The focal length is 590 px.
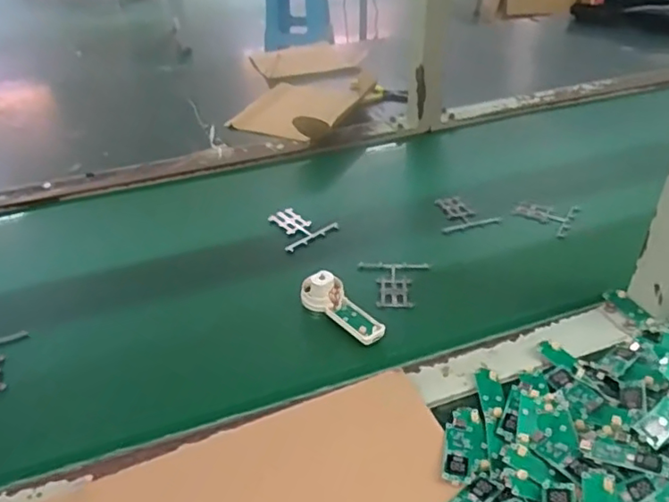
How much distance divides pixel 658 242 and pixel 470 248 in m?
0.185

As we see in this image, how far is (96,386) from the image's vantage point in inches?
20.96

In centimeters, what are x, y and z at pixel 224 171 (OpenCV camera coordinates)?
(-14.4, -10.5, 76.8)

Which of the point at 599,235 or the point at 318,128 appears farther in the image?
the point at 318,128

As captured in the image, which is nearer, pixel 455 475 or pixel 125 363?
pixel 455 475

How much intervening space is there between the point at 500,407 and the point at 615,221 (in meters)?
0.324

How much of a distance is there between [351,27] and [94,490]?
102.81 inches

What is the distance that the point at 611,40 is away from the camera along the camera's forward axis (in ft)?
3.842

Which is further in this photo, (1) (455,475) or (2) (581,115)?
(2) (581,115)

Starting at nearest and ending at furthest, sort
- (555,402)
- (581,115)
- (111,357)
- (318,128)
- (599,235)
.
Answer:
(555,402) < (111,357) < (599,235) < (318,128) < (581,115)

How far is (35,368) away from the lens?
1.655 ft

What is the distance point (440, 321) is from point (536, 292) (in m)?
0.104

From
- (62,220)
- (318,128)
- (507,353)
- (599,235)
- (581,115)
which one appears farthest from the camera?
(581,115)

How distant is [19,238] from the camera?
0.720m

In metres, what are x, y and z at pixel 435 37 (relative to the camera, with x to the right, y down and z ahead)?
(0.133, -0.282, 0.774)

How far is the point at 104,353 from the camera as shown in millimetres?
547

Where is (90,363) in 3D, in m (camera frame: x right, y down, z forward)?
(-0.222, 0.103, 0.535)

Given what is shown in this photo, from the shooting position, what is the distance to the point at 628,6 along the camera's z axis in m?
1.254

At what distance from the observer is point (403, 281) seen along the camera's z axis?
22.72 inches

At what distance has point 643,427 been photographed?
0.401m

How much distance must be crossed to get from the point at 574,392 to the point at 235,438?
252mm

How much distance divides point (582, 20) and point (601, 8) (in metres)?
0.057

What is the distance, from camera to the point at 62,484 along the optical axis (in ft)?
1.305
